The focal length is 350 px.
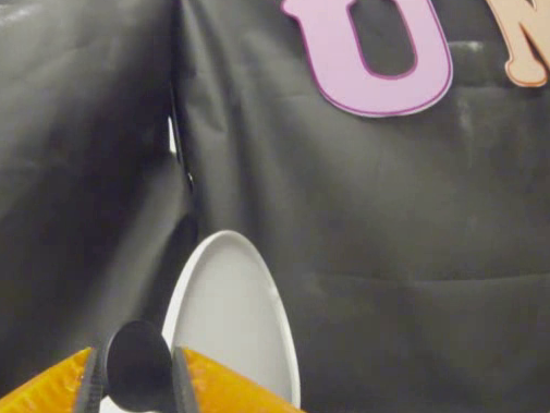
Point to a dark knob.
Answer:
(136, 364)

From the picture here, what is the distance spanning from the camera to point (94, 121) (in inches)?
13.42

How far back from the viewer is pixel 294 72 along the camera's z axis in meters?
0.57

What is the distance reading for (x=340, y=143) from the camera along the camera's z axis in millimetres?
558

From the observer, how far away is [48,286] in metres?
0.28

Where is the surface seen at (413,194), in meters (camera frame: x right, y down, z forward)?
(0.229, -0.018, 0.534)

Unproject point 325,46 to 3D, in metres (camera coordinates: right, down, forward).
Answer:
(0.113, -0.315, 0.564)

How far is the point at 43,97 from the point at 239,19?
1.498 ft

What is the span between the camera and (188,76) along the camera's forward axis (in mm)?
556

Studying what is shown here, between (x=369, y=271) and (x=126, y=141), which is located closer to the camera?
(x=126, y=141)

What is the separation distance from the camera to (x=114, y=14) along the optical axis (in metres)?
0.39

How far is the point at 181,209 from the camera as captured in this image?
0.50m

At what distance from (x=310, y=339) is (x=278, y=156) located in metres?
0.36

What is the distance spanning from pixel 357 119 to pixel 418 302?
0.35m

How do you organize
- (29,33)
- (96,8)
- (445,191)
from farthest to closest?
(445,191) > (96,8) > (29,33)

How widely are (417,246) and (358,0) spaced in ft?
1.64

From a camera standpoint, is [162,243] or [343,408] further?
[343,408]

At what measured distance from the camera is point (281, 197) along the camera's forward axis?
0.57 metres
